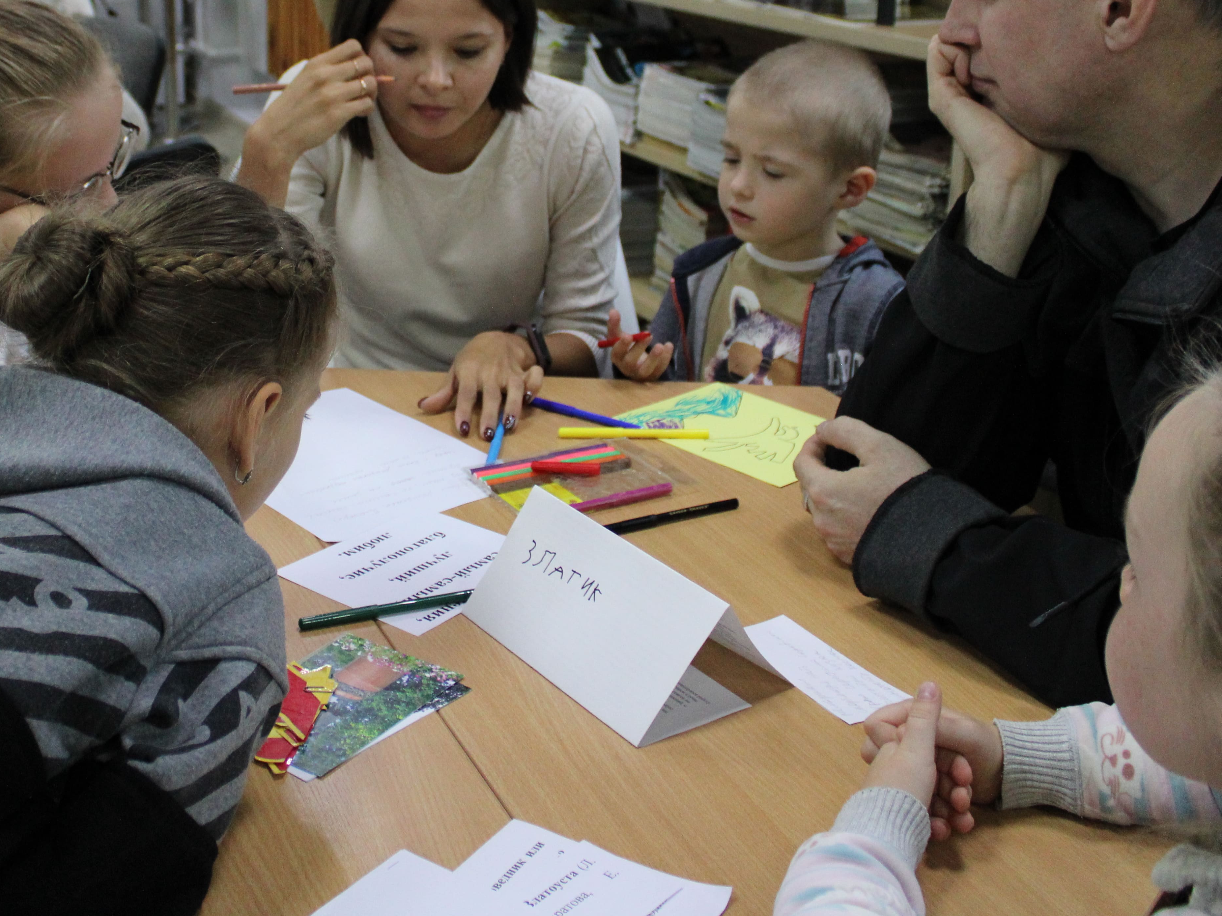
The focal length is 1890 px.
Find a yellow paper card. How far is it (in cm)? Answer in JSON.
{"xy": [735, 429], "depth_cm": 180.3}
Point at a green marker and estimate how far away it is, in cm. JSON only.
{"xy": [379, 610], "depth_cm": 144.0}
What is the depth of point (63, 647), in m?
1.114
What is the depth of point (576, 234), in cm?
221.3
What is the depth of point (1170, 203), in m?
1.564
